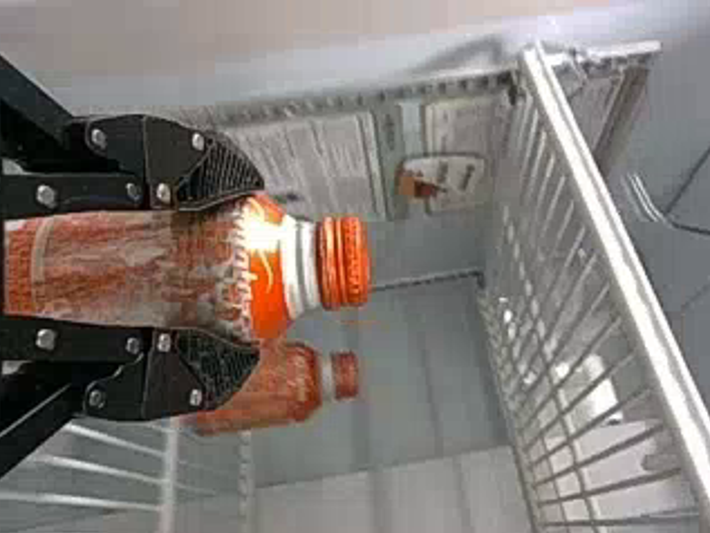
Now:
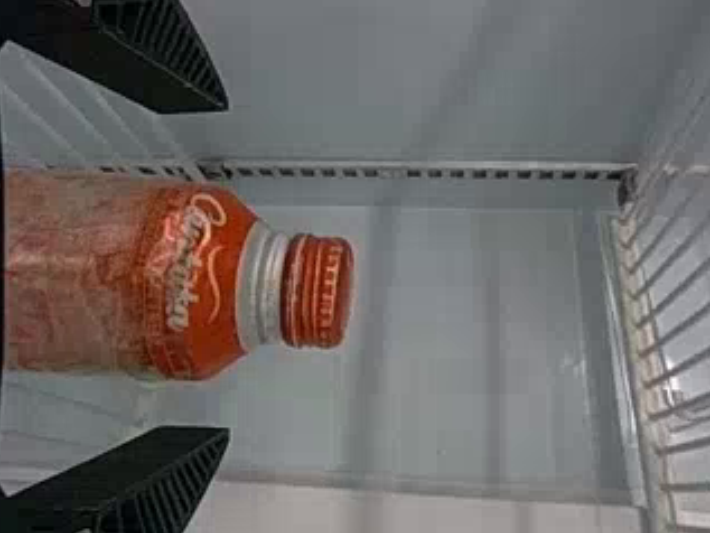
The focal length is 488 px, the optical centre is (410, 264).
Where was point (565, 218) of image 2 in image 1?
[455, 297]
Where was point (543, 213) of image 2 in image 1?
[443, 296]
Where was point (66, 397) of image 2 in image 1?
[215, 451]
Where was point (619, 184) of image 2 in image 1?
[477, 279]
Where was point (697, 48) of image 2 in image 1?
[488, 225]
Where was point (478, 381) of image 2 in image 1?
[423, 399]
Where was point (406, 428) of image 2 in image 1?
[389, 433]
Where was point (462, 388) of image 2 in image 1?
[415, 405]
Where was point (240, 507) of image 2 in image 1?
[309, 493]
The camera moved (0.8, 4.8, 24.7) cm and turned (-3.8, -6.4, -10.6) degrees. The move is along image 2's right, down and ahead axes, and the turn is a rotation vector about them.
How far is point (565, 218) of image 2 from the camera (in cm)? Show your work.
Match in image 1: (455, 297)
Lens distortion: small
Without the rotation = (455, 297) rotated by (3.8, 6.4, 10.6) degrees = (506, 278)
Parallax in y = 278 - 218 = 60 px
Pixels from centre = 278 - 264 = 14 px
Depth = (focal length * move down - pixels from centre * move ahead) / parallax = (488 * 4.8 - 14 * 24.7) / 60 = (2342.4 - 345.8) / 60 = 1996.6 / 60 = 33.3 cm
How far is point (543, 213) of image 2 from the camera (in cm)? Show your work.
Match in image 1: (443, 296)
Lens distortion: small
Without the rotation = (443, 296) rotated by (3.8, 6.4, 10.6) degrees = (494, 275)
Parallax in y = 275 - 213 = 62 px
Pixels from centre = 275 - 264 = 11 px
Depth = (focal length * move down - pixels from centre * move ahead) / parallax = (488 * 4.8 - 11 * 24.7) / 62 = (2342.4 - 271.7) / 62 = 2070.7 / 62 = 33.4 cm
